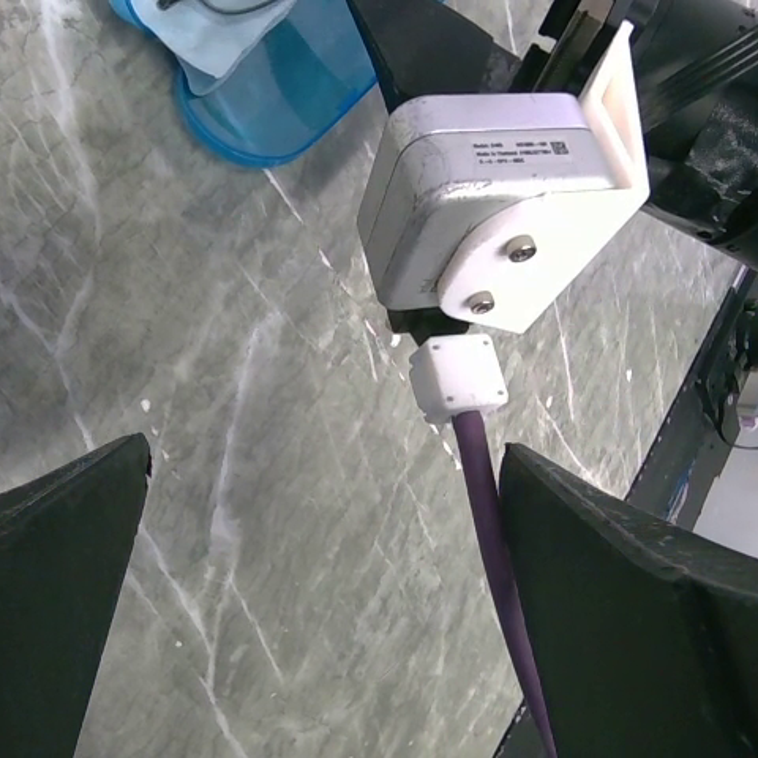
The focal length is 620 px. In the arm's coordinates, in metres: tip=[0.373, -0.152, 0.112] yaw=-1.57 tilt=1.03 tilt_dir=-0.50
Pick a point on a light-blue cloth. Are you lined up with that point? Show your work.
Light-blue cloth: at (209, 40)
Spot straight below the gripper: (159, 421)
Gap right in the image: about 0.008 m
Gap up in the image: about 0.133 m
Image right, in the arm's axes = (cos(yaw), sin(yaw)) = (cos(-1.57), sin(-1.57)) = (0.001, -1.000)
Image up, in the arm's axes = (-sin(yaw), cos(yaw)) = (1.000, 0.001)
Move = gap right * image right + gap up * image up = 0.008 * (0.001, -1.000) + 0.133 * (1.000, 0.001) = (0.133, -0.008) m
Goal = tip + move = (0.373, -0.152) + (0.133, -0.008) = (0.506, -0.160) m
Length of the move = sqrt(0.133^2 + (-0.008)^2) = 0.133 m
Lined up (within 0.02 m)? 0.133 >= 0.02, so no
